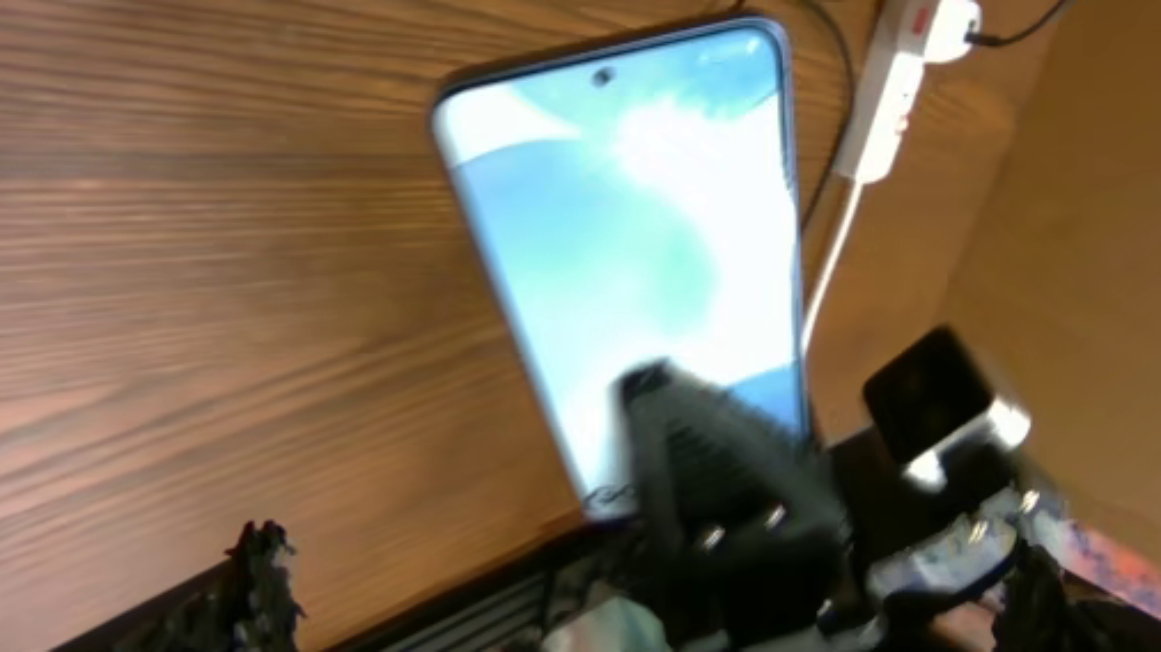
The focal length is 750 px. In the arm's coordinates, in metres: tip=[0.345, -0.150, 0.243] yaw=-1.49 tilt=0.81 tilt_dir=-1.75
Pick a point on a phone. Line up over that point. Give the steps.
Phone: at (616, 141)
Where the gripper would land: (94, 93)
Offset right in the image: about 0.062 m
Offset up in the image: about 0.020 m (measured parallel to the ground, though from here the point appears below the landing spot)
Image right, in the arm's axes = (cos(yaw), sin(yaw)) = (cos(-1.49), sin(-1.49)) = (0.081, -0.997)
Image up, in the arm's axes = (-sin(yaw), cos(yaw)) = (0.997, 0.081)
Move = offset right * image right + offset up * image up = 0.062 * (0.081, -0.997) + 0.020 * (0.997, 0.081) = (0.025, -0.060) m
Target = tip + move = (0.345, -0.150) + (0.025, -0.060) = (0.370, -0.210) m
Distance to move = sqrt(0.025^2 + (-0.060)^2) = 0.065 m
Lined up to begin with (within 0.02 m)? 0.065 >= 0.02, so no
